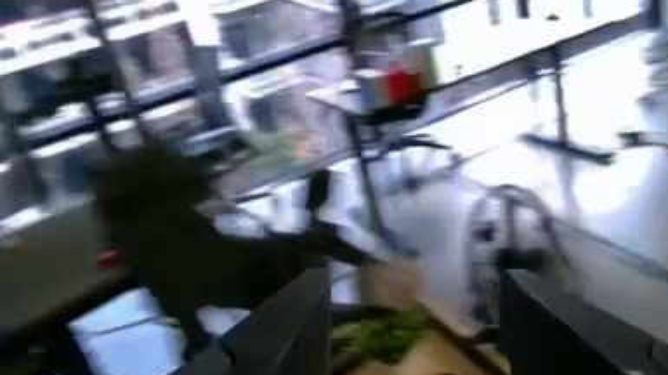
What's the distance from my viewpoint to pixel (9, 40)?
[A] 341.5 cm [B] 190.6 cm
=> A
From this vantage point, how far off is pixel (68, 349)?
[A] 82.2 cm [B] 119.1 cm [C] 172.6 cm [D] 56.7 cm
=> B
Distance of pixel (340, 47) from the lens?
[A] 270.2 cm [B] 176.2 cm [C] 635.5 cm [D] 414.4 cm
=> D
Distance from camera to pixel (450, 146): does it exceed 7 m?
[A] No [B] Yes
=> A
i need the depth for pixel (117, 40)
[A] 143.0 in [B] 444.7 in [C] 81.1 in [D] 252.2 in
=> A
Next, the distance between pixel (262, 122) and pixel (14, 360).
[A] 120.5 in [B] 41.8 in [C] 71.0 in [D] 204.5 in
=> A
